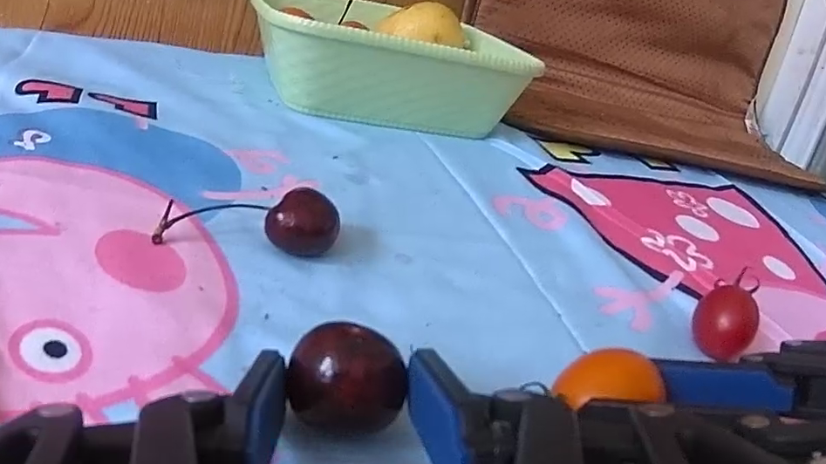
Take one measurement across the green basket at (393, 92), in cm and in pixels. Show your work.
Actual span ≈ 15.7 cm
Opposite edges: (262, 43), (532, 81)
Span in the image = √((532 − 262)² + (81 − 43)²) = 273 px
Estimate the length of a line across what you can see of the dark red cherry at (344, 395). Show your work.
Actual span ≈ 2.7 cm
Opposite edges: (339, 436), (354, 322)
Span in the image = √((354 − 339)² + (436 − 322)²) = 115 px
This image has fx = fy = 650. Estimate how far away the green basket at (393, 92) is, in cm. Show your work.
Depth = focal length × actual span ÷ span in the image = 650 × 15.7 ÷ 273 = 37.4 cm
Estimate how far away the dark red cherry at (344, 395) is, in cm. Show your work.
Depth = focal length × actual span ÷ span in the image = 650 × 2.7 ÷ 115 = 15.3 cm
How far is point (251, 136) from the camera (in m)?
0.315
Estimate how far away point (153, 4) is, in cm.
45.6
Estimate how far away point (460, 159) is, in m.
0.348
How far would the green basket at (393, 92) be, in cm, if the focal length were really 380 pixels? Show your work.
Depth = focal length × actual span ÷ span in the image = 380 × 15.7 ÷ 273 = 21.9 cm
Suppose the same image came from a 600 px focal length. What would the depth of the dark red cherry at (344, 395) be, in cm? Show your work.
Depth = focal length × actual span ÷ span in the image = 600 × 2.7 ÷ 115 = 14.1 cm
